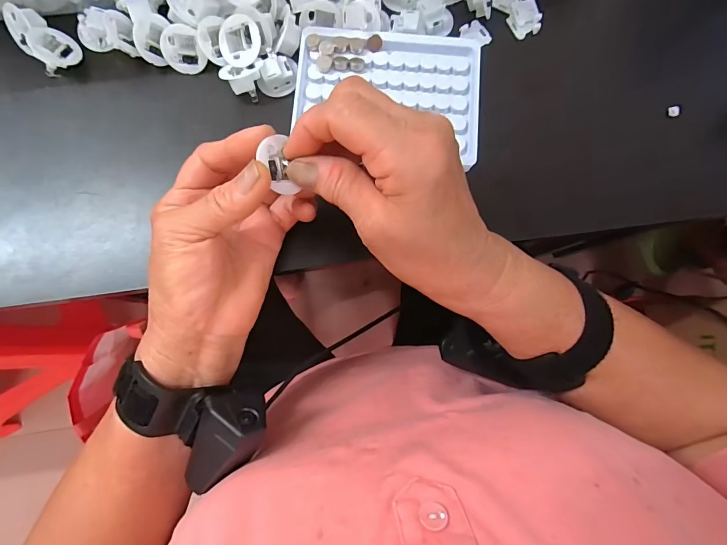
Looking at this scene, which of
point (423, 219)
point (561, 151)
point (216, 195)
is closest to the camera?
point (423, 219)

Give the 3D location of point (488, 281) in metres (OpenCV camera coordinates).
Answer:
(0.065, 0.005, 0.206)

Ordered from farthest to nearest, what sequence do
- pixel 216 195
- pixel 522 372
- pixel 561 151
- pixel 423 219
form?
pixel 561 151, pixel 522 372, pixel 216 195, pixel 423 219

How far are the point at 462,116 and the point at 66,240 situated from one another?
30.0 centimetres

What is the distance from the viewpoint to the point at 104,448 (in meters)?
0.218

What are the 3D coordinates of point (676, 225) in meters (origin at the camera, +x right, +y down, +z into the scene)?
(0.732, -0.112, 0.953)

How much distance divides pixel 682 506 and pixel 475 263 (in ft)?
0.455

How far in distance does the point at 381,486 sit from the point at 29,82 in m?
0.374

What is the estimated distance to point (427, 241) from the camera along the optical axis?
0.596ft

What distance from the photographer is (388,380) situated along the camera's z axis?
300mm

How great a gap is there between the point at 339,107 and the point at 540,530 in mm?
205

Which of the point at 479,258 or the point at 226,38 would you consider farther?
the point at 226,38

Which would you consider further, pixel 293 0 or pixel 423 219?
pixel 293 0

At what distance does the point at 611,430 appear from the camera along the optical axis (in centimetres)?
23.4

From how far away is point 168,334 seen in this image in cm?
20.8

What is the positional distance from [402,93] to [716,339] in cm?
48.9

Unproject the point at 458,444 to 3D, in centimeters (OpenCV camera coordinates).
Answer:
(5.0, 9.2, 20.9)

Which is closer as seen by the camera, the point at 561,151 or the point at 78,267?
the point at 78,267

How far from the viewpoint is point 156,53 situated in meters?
0.272

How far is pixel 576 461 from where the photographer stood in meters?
0.198

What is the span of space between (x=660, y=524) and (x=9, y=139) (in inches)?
17.44

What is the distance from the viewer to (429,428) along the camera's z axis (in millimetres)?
227

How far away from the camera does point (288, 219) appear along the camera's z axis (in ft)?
0.823
